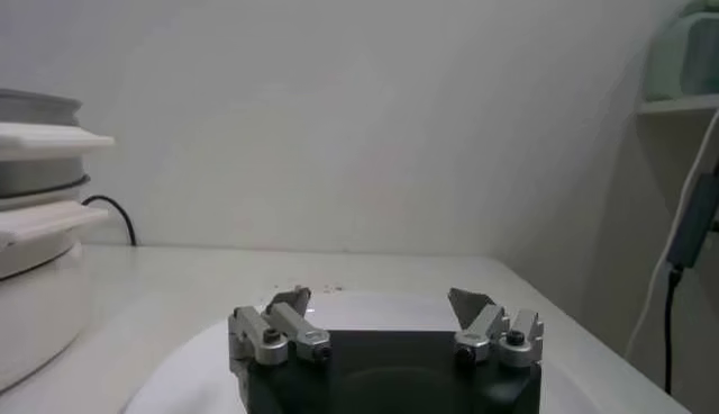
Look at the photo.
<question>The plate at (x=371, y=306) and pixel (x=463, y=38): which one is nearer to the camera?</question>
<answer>the plate at (x=371, y=306)</answer>
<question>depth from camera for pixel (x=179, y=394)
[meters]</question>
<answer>0.25 m</answer>
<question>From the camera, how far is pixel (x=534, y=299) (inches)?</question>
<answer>20 in</answer>
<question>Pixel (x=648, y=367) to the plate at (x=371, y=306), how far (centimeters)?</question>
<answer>73 cm</answer>
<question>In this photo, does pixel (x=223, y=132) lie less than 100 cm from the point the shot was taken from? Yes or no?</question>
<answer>yes</answer>
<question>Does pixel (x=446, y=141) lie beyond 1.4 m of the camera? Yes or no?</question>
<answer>no</answer>
